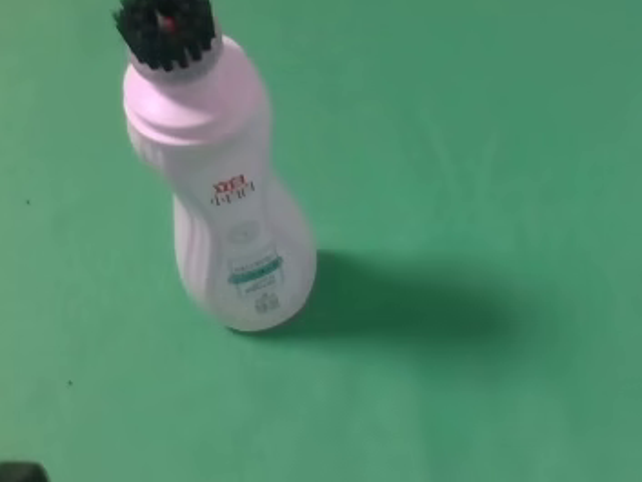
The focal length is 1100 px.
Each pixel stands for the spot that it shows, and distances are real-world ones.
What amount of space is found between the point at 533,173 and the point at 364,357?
0.110m

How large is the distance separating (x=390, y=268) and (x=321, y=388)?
0.190 feet

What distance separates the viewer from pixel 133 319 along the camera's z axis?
0.430 metres

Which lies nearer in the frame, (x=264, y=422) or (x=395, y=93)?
(x=264, y=422)

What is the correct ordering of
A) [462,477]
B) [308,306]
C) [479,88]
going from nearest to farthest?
[462,477] < [308,306] < [479,88]

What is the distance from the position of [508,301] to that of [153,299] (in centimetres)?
13.7

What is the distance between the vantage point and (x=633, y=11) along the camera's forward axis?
50.3 centimetres

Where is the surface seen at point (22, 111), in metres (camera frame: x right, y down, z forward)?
(-0.131, -0.057, 0.502)

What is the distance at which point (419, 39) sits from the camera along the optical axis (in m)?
0.506

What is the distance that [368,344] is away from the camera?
41.3cm

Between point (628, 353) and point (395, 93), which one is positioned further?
point (395, 93)

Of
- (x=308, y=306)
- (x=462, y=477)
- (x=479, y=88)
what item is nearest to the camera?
(x=462, y=477)

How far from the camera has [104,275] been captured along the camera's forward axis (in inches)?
17.51

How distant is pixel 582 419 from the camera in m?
0.385

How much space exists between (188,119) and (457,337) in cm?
14.2

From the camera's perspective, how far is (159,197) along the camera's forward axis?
18.32 inches

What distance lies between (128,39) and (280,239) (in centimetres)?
10.6

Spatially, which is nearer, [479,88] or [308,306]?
[308,306]

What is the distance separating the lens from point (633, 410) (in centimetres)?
38.5

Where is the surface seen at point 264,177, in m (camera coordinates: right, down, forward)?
(-0.019, -0.021, 0.366)

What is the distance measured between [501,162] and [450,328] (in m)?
0.084

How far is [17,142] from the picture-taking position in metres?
0.492

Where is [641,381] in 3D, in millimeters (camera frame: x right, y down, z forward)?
(114, 50, 391)
